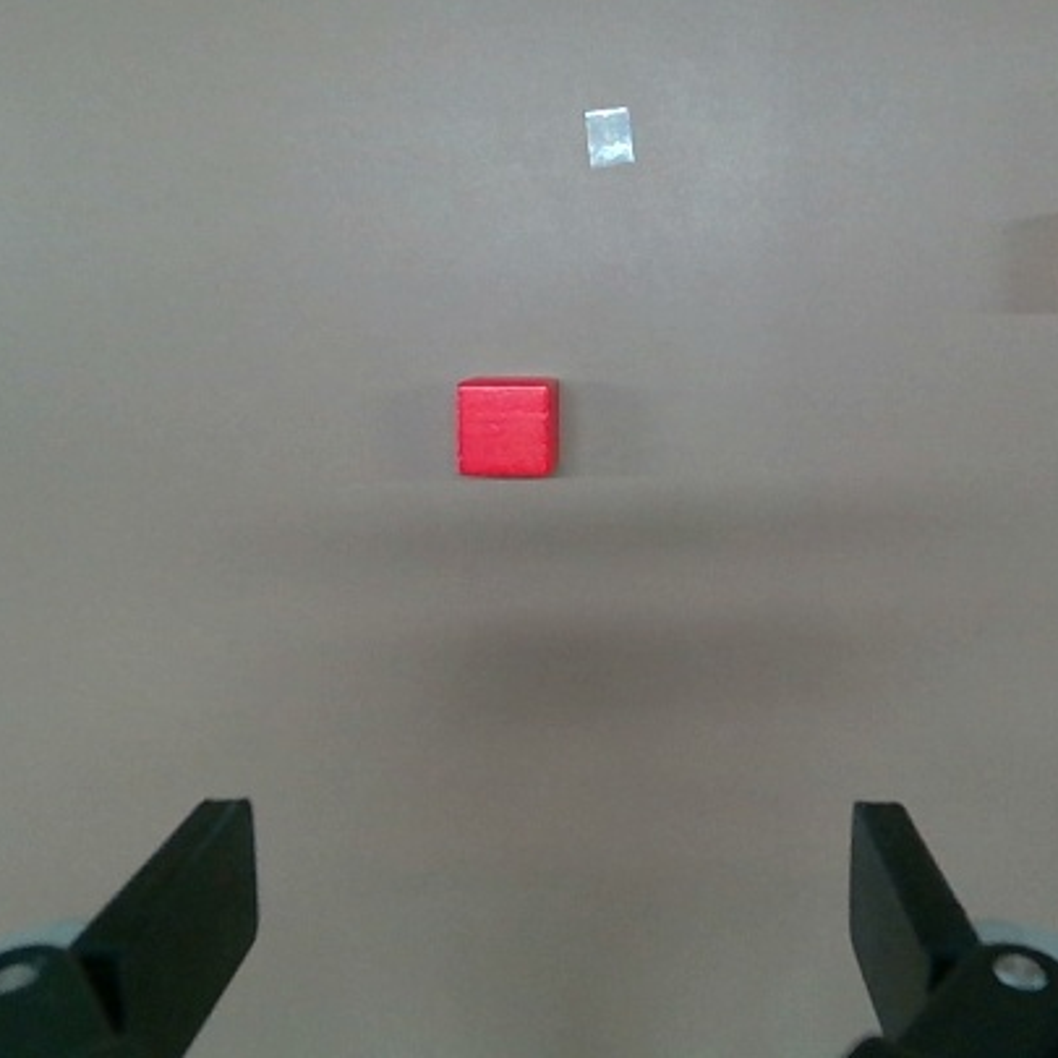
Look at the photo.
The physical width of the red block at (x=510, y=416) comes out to 0.052 meters.
